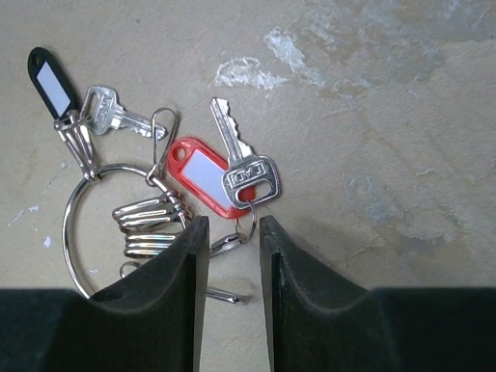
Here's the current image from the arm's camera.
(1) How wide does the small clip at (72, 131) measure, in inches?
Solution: 0.5 in
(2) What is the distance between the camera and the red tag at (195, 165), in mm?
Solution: 180 mm
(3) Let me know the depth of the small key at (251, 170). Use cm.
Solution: 17.1 cm
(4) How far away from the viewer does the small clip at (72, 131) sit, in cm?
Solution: 20.6 cm
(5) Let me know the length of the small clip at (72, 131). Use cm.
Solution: 3.5 cm
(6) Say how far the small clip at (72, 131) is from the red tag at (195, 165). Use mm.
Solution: 77 mm
